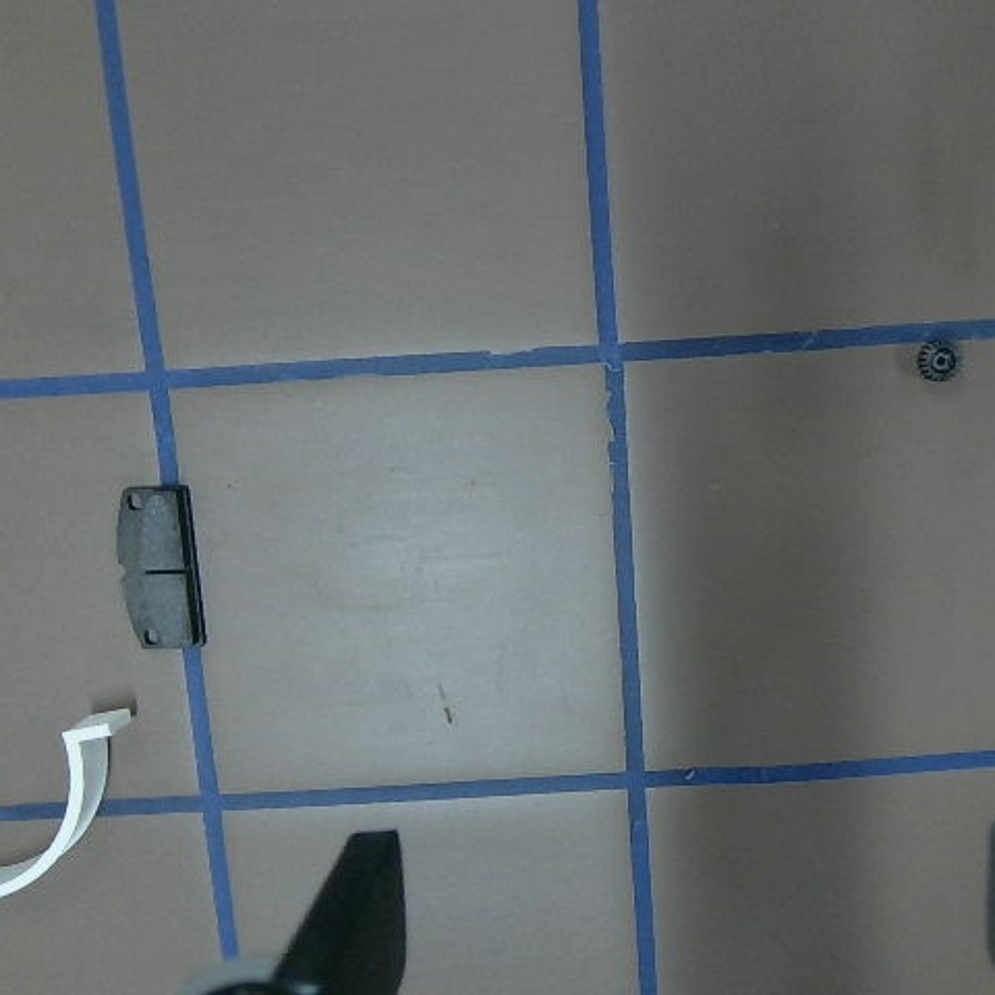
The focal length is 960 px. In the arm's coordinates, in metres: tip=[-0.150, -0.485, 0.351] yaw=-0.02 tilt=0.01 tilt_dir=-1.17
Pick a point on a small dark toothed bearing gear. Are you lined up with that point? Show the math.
Small dark toothed bearing gear: at (937, 357)
Where the gripper would land: (639, 524)
Gap right in the picture ≈ 0.155 m
Gap up in the picture ≈ 0.086 m
Picture right, in the arm's axes = (cos(yaw), sin(yaw)) = (cos(-0.02), sin(-0.02)) = (1.000, -0.020)
Picture up, in the arm's axes = (-sin(yaw), cos(yaw)) = (0.020, 1.000)
Move = gap right × picture right + gap up × picture up = 0.155 × (1.000, -0.020) + 0.086 × (0.020, 1.000) = (0.157, 0.083) m
Target = tip + move = (-0.150, -0.485) + (0.157, 0.083) = (0.007, -0.402) m
Length of the move = √(0.157² + 0.083²) = 0.178 m
Lined up (within 0.02 m)? 0.178 ≥ 0.02, so no
